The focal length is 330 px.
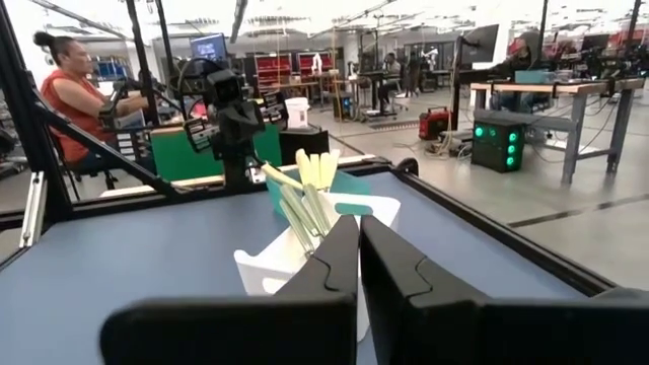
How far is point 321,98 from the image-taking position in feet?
17.423

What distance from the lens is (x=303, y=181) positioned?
61.9 cm

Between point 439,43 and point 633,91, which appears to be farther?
point 439,43

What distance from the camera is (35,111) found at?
1.950ft

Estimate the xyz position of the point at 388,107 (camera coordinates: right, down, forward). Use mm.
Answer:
(1111, -1236, 5497)

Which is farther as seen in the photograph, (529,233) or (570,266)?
(529,233)

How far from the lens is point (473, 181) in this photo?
3182 mm

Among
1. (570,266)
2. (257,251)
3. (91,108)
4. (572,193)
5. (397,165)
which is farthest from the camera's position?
(572,193)

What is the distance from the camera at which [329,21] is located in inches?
198.70

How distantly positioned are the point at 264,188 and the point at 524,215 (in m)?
2.317

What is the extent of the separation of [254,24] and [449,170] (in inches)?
131.62

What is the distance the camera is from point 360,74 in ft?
17.258

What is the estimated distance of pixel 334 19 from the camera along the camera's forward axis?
16.573 feet

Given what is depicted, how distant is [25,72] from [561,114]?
4.066m

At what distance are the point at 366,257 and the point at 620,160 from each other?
4.438 metres

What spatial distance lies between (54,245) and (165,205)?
20.4 centimetres

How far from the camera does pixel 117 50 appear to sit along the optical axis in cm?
394.0

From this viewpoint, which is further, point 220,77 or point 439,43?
point 439,43

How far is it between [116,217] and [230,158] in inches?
10.15

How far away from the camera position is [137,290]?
1.385 feet

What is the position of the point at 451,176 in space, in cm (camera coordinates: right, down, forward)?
(132.3, -5.4, 336.4)

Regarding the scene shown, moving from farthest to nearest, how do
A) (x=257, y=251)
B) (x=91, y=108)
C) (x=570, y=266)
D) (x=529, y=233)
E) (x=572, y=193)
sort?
1. (x=572, y=193)
2. (x=529, y=233)
3. (x=91, y=108)
4. (x=257, y=251)
5. (x=570, y=266)

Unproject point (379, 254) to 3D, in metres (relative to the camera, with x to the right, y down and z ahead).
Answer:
(0.014, 0.017, 0.079)
